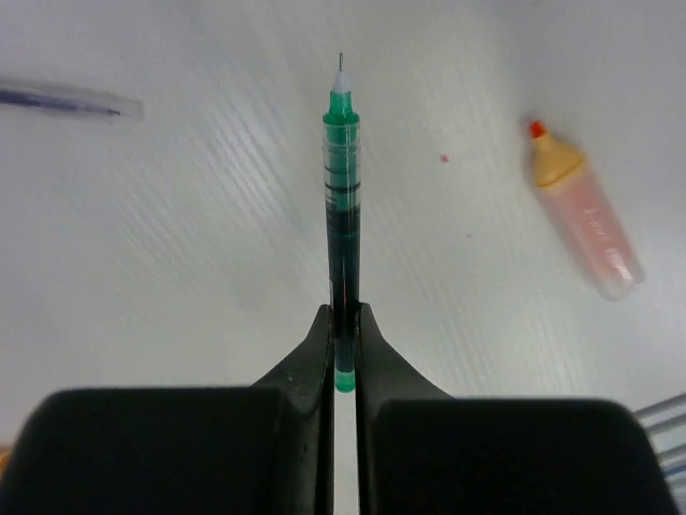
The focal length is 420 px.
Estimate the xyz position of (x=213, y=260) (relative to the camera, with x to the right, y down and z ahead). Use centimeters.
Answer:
(-6.4, 0.0, 19.8)

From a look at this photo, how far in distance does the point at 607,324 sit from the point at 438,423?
0.243 metres

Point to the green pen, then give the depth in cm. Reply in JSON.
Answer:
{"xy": [342, 181], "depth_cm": 11.2}

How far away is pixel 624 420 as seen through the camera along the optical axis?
0.112ft

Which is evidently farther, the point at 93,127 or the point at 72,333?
the point at 72,333

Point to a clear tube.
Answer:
(65,100)

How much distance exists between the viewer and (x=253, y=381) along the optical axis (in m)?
0.232

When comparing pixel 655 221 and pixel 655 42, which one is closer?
pixel 655 42

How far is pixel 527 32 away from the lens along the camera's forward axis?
6.49 inches

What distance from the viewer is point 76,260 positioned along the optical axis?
0.193 meters

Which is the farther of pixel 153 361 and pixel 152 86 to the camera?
pixel 153 361

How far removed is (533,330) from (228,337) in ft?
0.539

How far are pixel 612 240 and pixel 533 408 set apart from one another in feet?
0.654

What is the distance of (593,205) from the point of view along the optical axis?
0.617ft

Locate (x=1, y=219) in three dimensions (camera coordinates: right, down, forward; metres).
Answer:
(-0.152, -0.018, 0.182)

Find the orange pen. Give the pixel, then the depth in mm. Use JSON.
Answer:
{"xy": [583, 214], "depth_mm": 189}

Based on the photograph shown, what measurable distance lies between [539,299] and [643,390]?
10.7 cm

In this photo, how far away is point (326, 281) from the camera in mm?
208

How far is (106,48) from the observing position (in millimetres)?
157

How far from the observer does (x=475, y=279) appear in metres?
0.213
